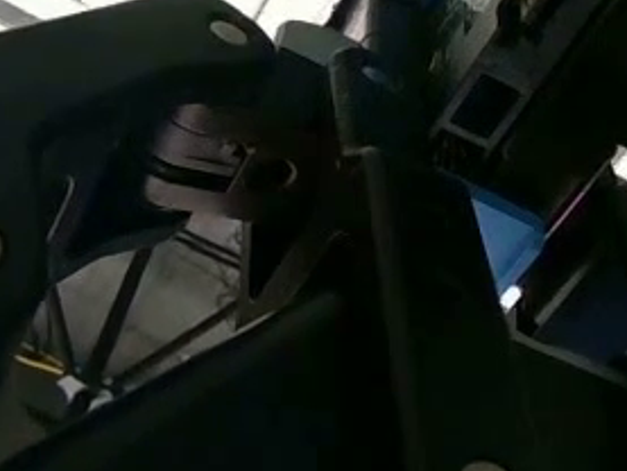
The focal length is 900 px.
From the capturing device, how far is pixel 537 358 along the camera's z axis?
9.1 cm

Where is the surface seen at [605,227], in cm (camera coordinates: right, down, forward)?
(3.9, -0.1, 11.9)

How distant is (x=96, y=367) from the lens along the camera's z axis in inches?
47.83

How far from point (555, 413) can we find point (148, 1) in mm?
65

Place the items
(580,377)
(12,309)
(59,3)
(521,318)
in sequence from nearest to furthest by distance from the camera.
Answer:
1. (12,309)
2. (580,377)
3. (521,318)
4. (59,3)

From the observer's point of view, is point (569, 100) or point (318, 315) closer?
point (318, 315)

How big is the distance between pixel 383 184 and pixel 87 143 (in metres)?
0.030

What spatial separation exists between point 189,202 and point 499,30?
0.042 metres

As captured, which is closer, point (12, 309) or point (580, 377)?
point (12, 309)

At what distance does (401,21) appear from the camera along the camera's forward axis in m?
0.134

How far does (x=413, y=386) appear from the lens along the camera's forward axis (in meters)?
0.072

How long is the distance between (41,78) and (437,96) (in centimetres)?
4.9

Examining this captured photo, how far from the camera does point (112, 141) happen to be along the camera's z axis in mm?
97

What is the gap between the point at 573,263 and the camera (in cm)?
12.2

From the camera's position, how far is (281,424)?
74mm

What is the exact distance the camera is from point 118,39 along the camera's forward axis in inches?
3.90

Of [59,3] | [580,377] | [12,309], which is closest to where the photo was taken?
[12,309]

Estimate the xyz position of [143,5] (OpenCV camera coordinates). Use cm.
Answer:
(-2.0, -2.7, 10.5)

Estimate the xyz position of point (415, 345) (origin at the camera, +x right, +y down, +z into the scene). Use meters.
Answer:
(0.008, 0.009, 0.075)

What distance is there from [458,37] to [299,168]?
28mm

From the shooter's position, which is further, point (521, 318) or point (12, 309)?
point (521, 318)

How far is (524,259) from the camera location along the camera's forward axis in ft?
0.391

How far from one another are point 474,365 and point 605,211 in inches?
2.10
